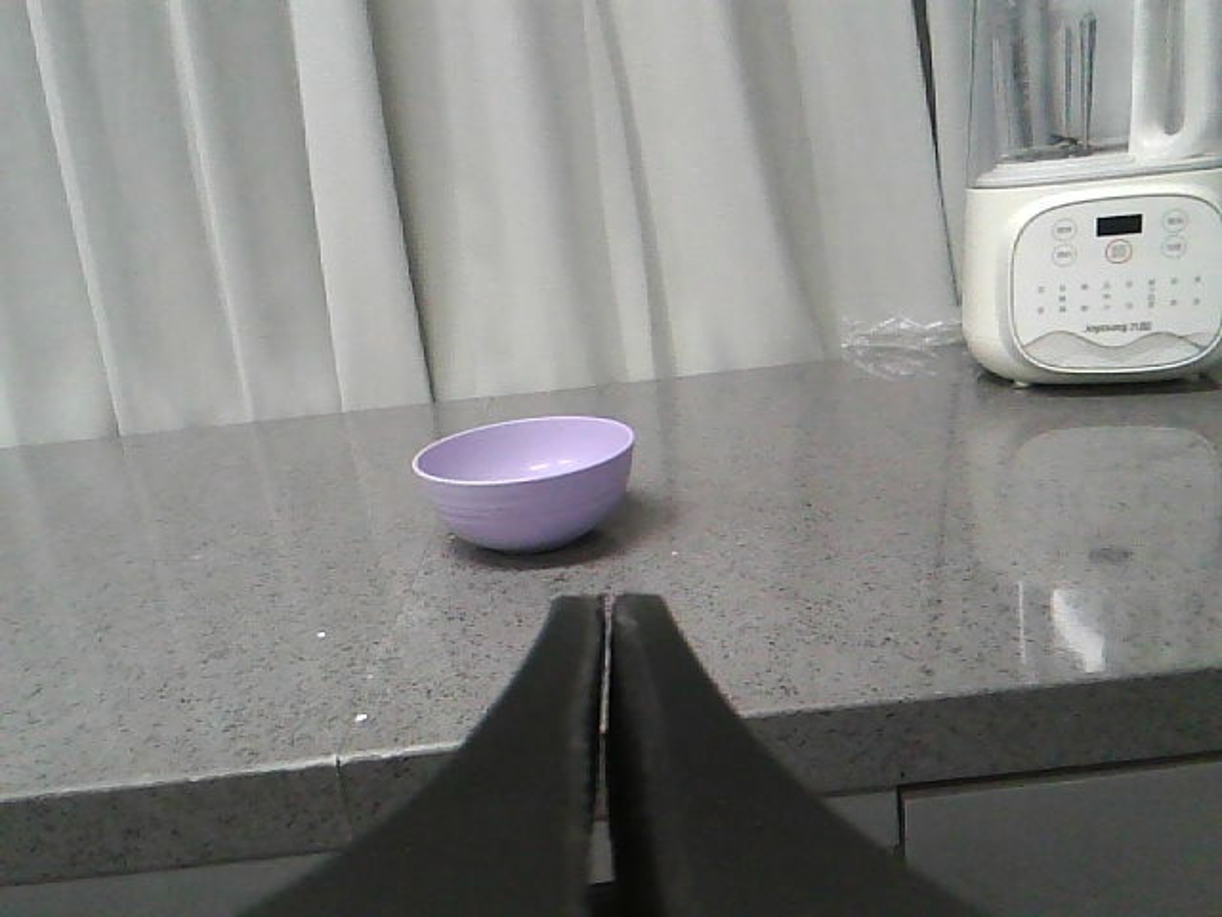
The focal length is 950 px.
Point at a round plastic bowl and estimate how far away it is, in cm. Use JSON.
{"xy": [520, 486], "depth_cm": 50.7}
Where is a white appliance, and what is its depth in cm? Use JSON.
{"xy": [1093, 247], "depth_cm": 71.9}
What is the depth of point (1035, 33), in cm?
84.7
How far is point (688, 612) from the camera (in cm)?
46.7
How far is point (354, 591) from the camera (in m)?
0.535
